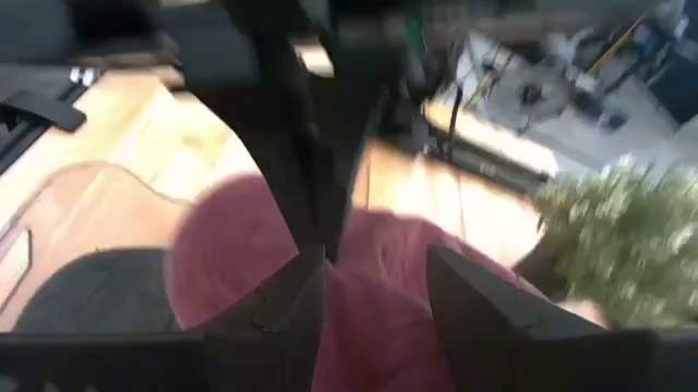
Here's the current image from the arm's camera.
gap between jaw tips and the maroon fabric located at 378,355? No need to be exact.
1 in.
